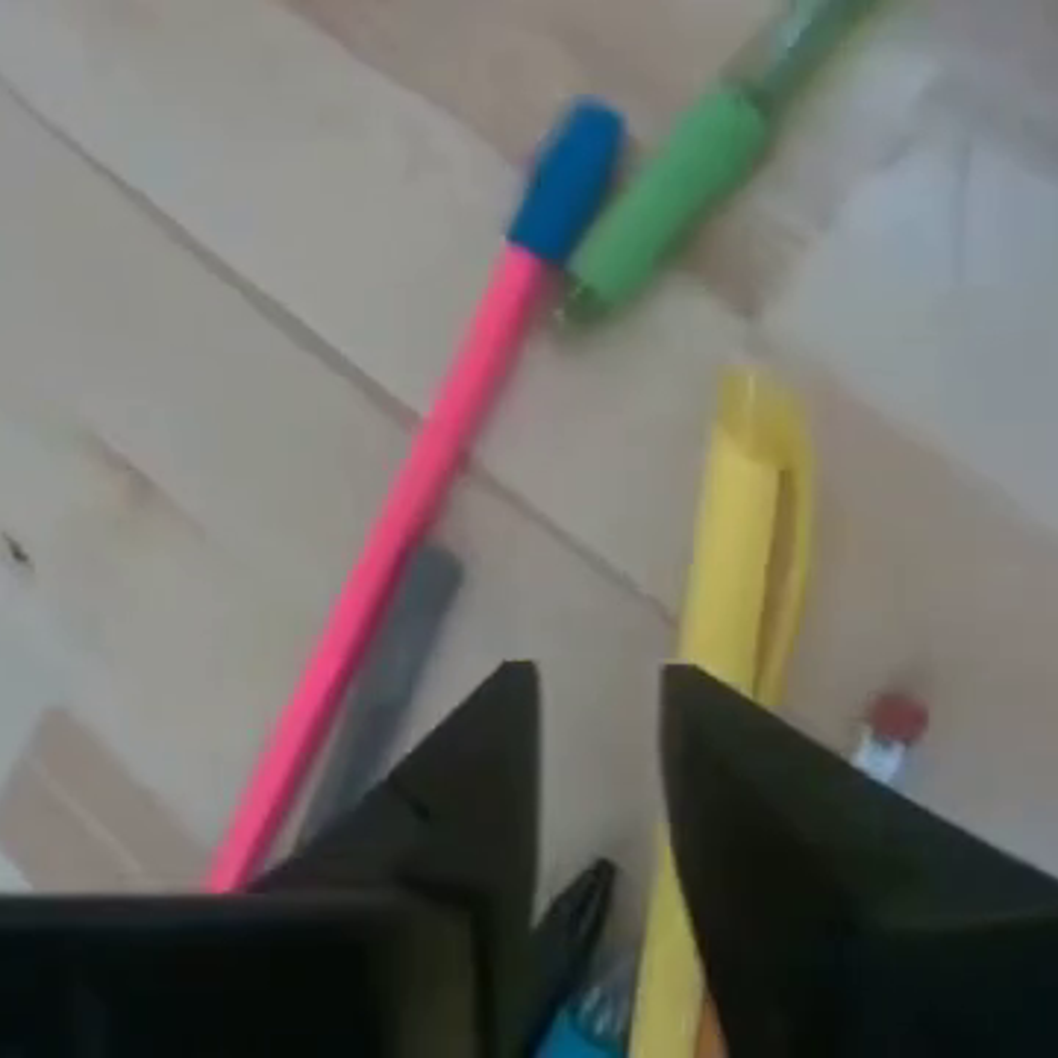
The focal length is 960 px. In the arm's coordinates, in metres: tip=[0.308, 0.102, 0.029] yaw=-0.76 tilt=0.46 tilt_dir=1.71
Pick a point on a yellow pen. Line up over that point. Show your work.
Yellow pen: pixel (742, 559)
Where the gripper would land: (678, 636)
Gap right in the image ≈ 0.010 m
Gap up in the image ≈ 0.013 m
Image right, in the arm's axes = (cos(yaw), sin(yaw)) = (cos(-0.76), sin(-0.76)) = (0.725, -0.689)
Image up, in the arm's axes = (-sin(yaw), cos(yaw)) = (0.689, 0.725)
Move = gap right * image right + gap up * image up = 0.010 * (0.725, -0.689) + 0.013 * (0.689, 0.725) = (0.016, 0.003) m
New position = tip + move = (0.308, 0.102) + (0.016, 0.003) = (0.324, 0.105) m
Distance to move = sqrt(0.016^2 + 0.003^2) = 0.016 m
Already lined up (within 0.02 m)? 0.016 < 0.02, so yes
